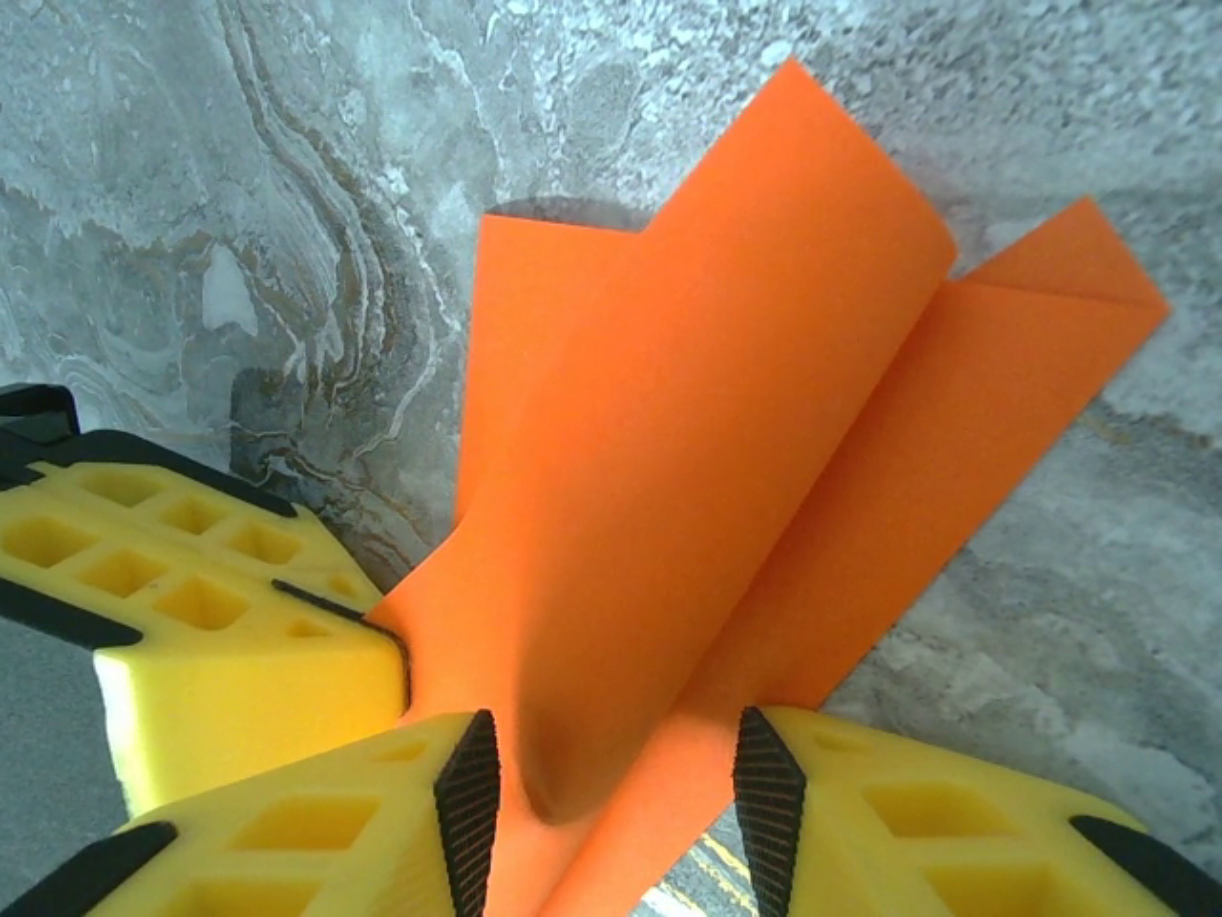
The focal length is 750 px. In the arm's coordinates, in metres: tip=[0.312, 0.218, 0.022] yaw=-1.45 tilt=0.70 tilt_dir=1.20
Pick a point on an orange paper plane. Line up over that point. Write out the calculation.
Orange paper plane: pixel (726, 478)
Where the gripper would land: (644, 726)
Offset right in the picture ~ 0.011 m
Offset up in the picture ~ 0.033 m
Picture right, in the arm's axes = (cos(yaw), sin(yaw)) = (cos(-1.45), sin(-1.45)) = (0.121, -0.993)
Picture up, in the arm's axes = (-sin(yaw), cos(yaw)) = (0.993, 0.121)
Move = offset right * picture right + offset up * picture up = 0.011 * (0.121, -0.993) + 0.033 * (0.993, 0.121) = (0.034, -0.007) m
Goal = tip + move = (0.312, 0.218) + (0.034, -0.007) = (0.346, 0.211) m
Distance to move = sqrt(0.034**2 + (-0.007)**2) = 0.035 m
Already lined up (within 0.02 m)? 0.035 >= 0.02, so no
